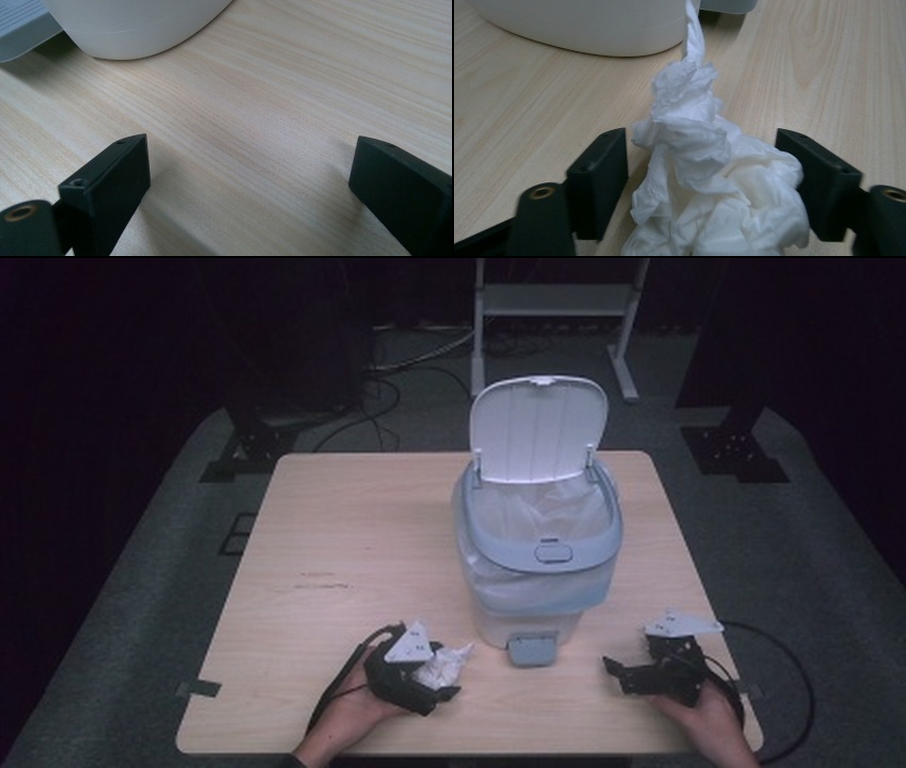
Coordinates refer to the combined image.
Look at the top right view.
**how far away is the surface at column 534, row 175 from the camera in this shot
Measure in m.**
0.110 metres.

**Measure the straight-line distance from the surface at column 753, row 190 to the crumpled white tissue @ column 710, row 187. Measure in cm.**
1.3 centimetres.

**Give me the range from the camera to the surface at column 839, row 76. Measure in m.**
0.143 metres.

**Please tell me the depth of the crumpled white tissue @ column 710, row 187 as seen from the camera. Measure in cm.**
6.4 centimetres.

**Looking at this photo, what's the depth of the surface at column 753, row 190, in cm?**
6.6 centimetres.

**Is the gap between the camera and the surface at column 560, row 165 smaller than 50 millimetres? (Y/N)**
N.

